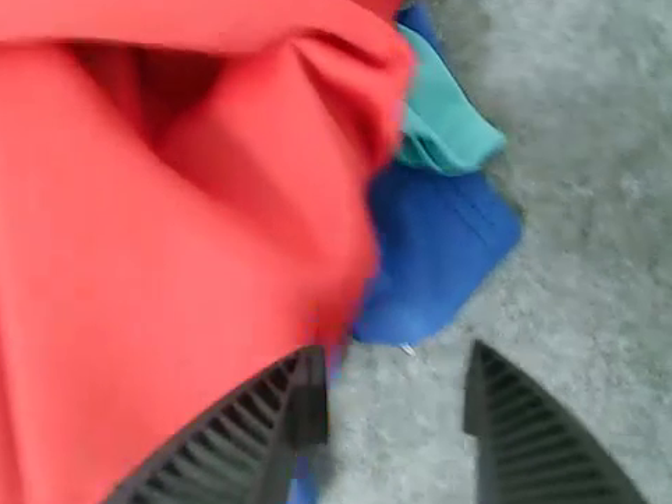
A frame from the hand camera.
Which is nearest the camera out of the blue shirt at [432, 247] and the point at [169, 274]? the point at [169, 274]
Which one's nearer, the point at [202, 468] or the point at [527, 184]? the point at [202, 468]
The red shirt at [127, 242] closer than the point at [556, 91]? yes
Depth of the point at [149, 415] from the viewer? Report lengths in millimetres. 125 millimeters
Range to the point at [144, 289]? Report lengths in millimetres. 126 millimeters
